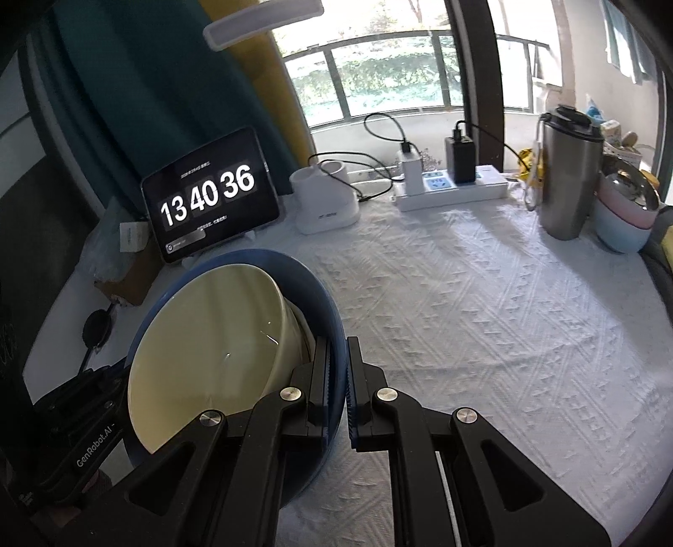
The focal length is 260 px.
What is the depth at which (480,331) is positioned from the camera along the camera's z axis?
0.694 feet

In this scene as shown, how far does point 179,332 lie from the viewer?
0.15 meters

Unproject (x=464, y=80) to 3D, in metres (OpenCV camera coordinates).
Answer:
(0.258, -0.383, 0.352)

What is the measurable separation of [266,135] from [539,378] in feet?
1.56

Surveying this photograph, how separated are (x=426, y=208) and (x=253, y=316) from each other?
0.30 meters

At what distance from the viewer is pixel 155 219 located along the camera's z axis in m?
0.39

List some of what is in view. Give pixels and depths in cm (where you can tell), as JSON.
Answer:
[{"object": "stacked bowls", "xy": [623, 210]}, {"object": "clock tablet", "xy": [208, 195], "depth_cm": 38.9}, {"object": "steel cup", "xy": [568, 176]}, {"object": "white cloth", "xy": [484, 327], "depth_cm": 21.3}]

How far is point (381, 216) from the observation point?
36.8 centimetres

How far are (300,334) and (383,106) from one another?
6.417 feet

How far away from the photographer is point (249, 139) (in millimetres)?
370

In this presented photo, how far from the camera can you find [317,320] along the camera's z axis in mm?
127

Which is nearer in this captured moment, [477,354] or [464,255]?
[477,354]

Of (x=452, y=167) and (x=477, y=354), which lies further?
(x=452, y=167)

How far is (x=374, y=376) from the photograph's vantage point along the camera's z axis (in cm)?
8.9

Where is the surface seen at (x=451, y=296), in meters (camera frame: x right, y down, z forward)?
(0.123, 0.022, 0.247)

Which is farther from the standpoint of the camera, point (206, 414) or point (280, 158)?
point (280, 158)

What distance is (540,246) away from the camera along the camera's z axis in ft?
0.82

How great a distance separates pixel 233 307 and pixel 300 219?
10.75 inches
